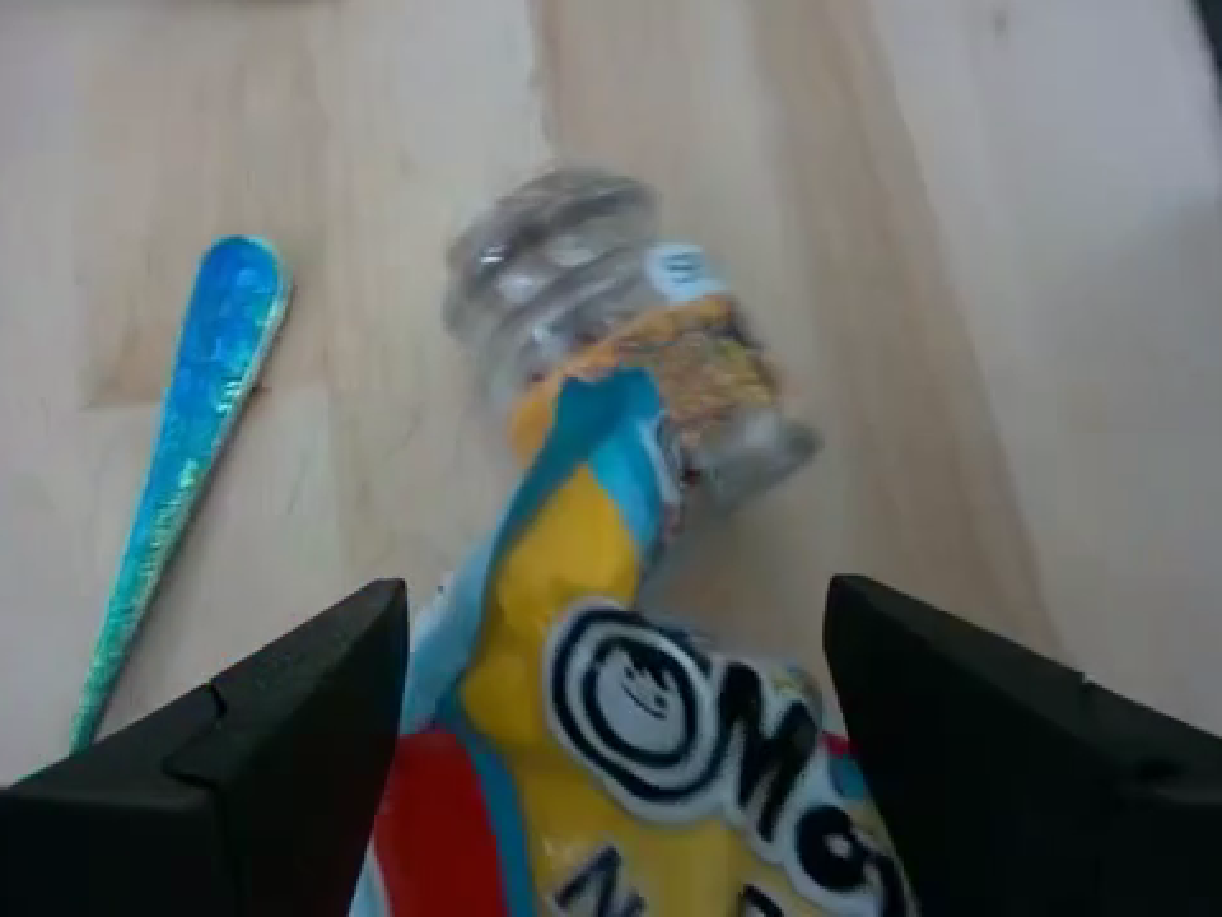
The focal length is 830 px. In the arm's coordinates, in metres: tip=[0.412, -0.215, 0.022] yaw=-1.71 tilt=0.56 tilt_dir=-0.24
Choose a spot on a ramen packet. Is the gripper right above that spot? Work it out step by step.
Ramen packet: pixel (612, 750)
Going straight down, the gripper lands at: (620, 611)
Gap right in the image ≈ -0.004 m
Gap up in the image ≈ -0.016 m
Image right, in the arm's axes = (cos(yaw), sin(yaw)) = (cos(-1.71), sin(-1.71)) = (-0.139, -0.990)
Image up, in the arm's axes = (-sin(yaw), cos(yaw)) = (0.990, -0.139)
Move = gap right × image right + gap up × image up = -0.004 × (-0.139, -0.990) + (-0.016) × (0.990, -0.139) = (-0.015, 0.006) m
New position = tip + move = (0.412, -0.215) + (-0.015, 0.006) = (0.397, -0.209) m
Length of the move = √((-0.015)² + 0.006²) = 0.016 m
Lined up (within 0.02 m)? 0.016 < 0.02, so yes
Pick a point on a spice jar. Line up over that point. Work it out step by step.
Spice jar: pixel (630, 332)
Going straight down, the gripper lands at: (620, 611)
Gap right in the image ≈ 0.001 m
Gap up in the image ≈ 0.036 m
Image right, in the arm's axes = (cos(yaw), sin(yaw)) = (cos(-1.71), sin(-1.71)) = (-0.139, -0.990)
Image up, in the arm's axes = (-sin(yaw), cos(yaw)) = (0.990, -0.139)
Move = gap right × image right + gap up × image up = 0.001 × (-0.139, -0.990) + 0.036 × (0.990, -0.139) = (0.036, -0.006) m
New position = tip + move = (0.412, -0.215) + (0.036, -0.006) = (0.448, -0.221) m
Length of the move = √(0.036² + (-0.006)²) = 0.036 m
Lined up before moving (within 0.02 m)? 0.036 ≥ 0.02, so no
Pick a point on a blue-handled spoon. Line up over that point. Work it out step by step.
Blue-handled spoon: pixel (194, 472)
Going straight down, the gripper lands at: (620, 611)
Gap right in the image ≈ -0.069 m
Gap up in the image ≈ 0.025 m
Image right, in the arm's axes = (cos(yaw), sin(yaw)) = (cos(-1.71), sin(-1.71)) = (-0.139, -0.990)
Image up, in the arm's axes = (-sin(yaw), cos(yaw)) = (0.990, -0.139)
Move = gap right × image right + gap up × image up = -0.069 × (-0.139, -0.990) + 0.025 × (0.990, -0.139) = (0.034, 0.065) m
New position = tip + move = (0.412, -0.215) + (0.034, 0.065) = (0.446, -0.150) m
Length of the move = √(0.034² + 0.065²) = 0.073 m
Lined up before moving (within 0.02 m)? 0.073 ≥ 0.02, so no
